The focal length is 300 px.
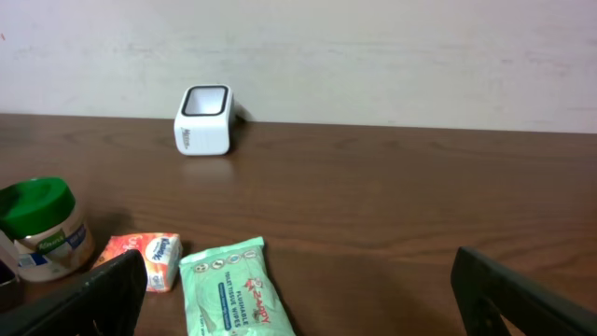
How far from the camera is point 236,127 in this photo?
60.5cm

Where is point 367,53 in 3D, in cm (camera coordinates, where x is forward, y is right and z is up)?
(53.2, 12.7, 19.9)

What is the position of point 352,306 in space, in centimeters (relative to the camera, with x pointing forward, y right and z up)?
(26.9, 5.0, -12.5)

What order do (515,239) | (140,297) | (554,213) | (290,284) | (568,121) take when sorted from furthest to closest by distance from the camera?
(568,121), (554,213), (515,239), (290,284), (140,297)

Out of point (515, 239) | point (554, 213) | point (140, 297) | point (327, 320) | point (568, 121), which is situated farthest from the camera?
point (568, 121)

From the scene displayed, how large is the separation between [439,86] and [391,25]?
14.1 cm

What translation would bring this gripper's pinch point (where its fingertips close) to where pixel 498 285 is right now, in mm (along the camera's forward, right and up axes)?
(-20, 51, 5)

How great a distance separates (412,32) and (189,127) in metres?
0.40

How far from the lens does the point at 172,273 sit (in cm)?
28.3

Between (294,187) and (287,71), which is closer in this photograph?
(294,187)

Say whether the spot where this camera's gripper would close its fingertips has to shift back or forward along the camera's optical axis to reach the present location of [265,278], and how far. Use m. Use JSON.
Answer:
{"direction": "forward", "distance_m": 0.171}

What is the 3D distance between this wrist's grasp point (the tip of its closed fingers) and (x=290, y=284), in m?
0.21

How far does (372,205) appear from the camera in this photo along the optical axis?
38.8 centimetres

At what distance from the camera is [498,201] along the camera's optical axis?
1.282 feet

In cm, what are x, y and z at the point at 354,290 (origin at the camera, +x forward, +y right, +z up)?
(28.3, 5.5, -11.6)

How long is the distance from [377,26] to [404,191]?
287 mm

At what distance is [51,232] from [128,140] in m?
0.32

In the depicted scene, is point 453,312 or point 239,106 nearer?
point 453,312

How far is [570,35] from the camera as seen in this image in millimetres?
478

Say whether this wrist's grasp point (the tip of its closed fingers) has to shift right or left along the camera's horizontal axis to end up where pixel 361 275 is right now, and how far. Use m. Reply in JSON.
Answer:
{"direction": "right", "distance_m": 0.065}

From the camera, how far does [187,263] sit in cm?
28.5

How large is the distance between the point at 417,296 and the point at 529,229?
180 millimetres

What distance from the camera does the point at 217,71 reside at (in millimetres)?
583

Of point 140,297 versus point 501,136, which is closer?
point 140,297

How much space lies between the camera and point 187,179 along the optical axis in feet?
1.46

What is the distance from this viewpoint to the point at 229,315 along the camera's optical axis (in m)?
0.23

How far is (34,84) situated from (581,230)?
38.33 inches
